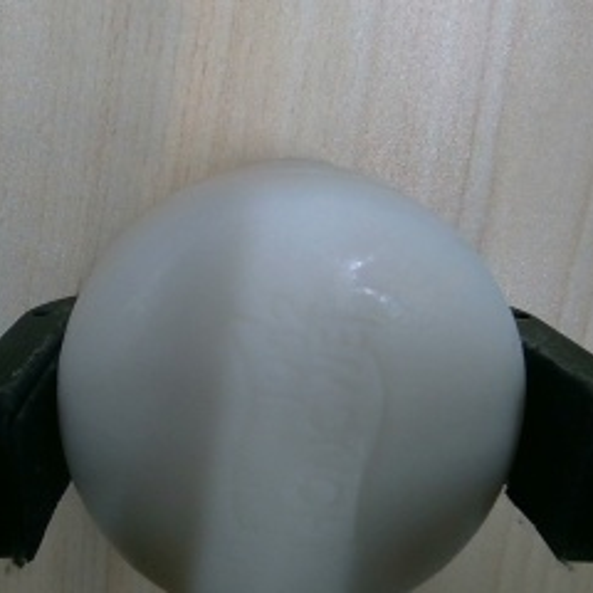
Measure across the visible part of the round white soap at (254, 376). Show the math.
Actual span ≈ 6.3 cm
Endpoints: (60, 376), (522, 376)
Span in pixels = 522 − 60 = 462 px
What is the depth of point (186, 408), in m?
0.066
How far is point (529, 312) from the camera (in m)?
0.104
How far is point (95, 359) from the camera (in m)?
0.070
